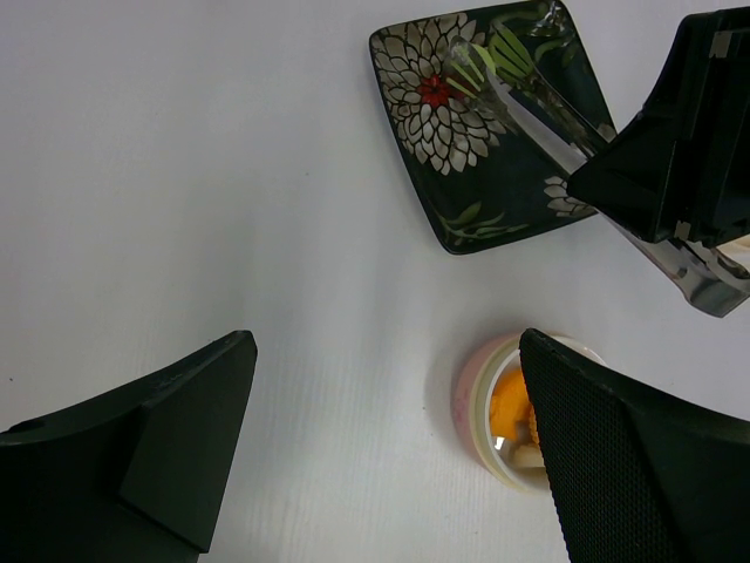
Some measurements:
Tell me the distance from the camera to the black floral plate near 490,192.
Answer:
The distance from the camera to the black floral plate near 490,192 is 37.5 cm.
The black floral plate near 490,192, left of the hand or right of it?
Answer:
With respect to the fingers, the black floral plate near 490,192 is located on the right.
